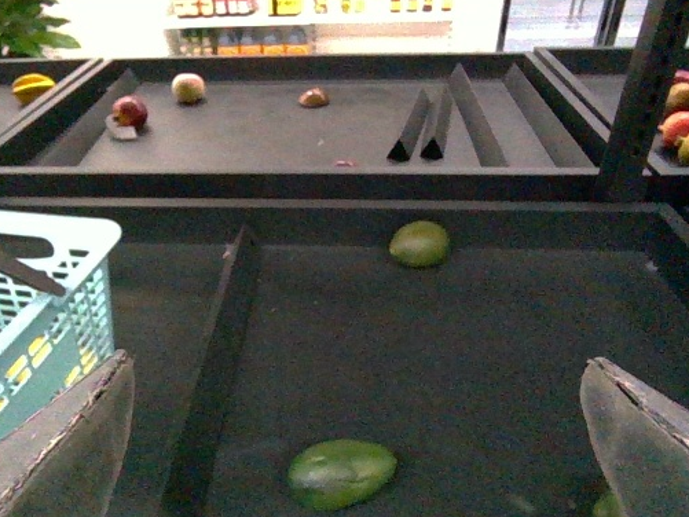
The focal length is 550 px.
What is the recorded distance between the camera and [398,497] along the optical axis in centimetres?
51.5

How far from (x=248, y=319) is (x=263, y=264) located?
5.02 inches

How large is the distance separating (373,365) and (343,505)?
0.652ft

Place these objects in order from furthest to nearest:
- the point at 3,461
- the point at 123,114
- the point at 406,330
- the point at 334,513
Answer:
the point at 123,114
the point at 406,330
the point at 334,513
the point at 3,461

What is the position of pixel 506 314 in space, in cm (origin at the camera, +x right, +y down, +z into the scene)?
(21.4, 7.4, 74.1)

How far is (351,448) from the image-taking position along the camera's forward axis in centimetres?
51.9

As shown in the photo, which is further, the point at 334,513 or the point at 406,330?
the point at 406,330

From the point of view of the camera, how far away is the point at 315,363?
0.666m

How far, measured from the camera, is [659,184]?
87.7cm

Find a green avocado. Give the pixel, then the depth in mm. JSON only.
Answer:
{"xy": [343, 475], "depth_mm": 499}

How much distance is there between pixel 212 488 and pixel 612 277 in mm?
621

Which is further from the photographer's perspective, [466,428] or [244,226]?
[244,226]

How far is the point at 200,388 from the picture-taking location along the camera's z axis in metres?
0.546

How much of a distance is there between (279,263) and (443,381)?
0.316 m

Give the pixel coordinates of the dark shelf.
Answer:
[493, 358]

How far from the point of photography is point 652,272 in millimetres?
822

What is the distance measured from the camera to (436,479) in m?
0.532

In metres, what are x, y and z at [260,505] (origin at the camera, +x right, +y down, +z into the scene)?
(-0.079, 0.230, 0.507)

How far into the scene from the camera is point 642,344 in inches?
27.43
